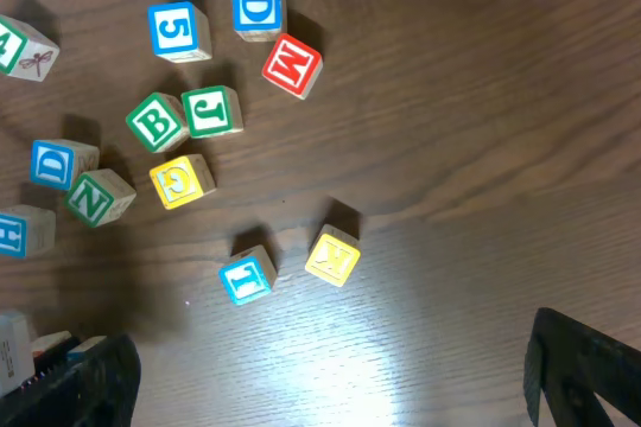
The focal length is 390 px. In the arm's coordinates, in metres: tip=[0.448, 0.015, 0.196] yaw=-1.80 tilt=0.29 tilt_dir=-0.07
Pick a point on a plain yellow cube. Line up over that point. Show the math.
Plain yellow cube: pixel (181, 177)
Going straight down, the gripper lands at: (335, 220)
Gap right in the image ≈ -0.105 m
Gap up in the image ≈ 0.034 m
Image right, in the arm's axes = (cos(yaw), sin(yaw)) = (cos(-1.80), sin(-1.80)) = (-0.227, -0.974)
Image up, in the arm's axes = (-sin(yaw), cos(yaw)) = (0.974, -0.227)
Move = gap right × image right + gap up × image up = -0.105 × (-0.227, -0.974) + 0.034 × (0.974, -0.227) = (0.057, 0.095) m
New position = tip + move = (0.448, 0.015) + (0.057, 0.095) = (0.505, 0.110) m
Length of the move = √(0.057² + 0.095²) = 0.111 m
Lined up to begin with (within 0.02 m)? 0.111 ≥ 0.02, so no
